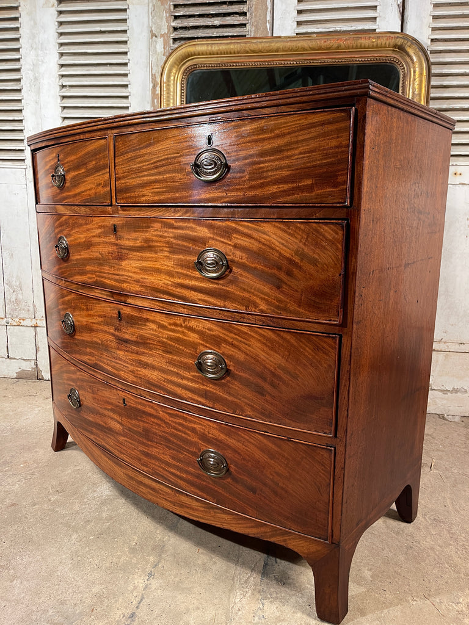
Query: Would you mind estimating how wide the brass ring handle at (x=209, y=165) is?
Result: Around 0.07 meters.
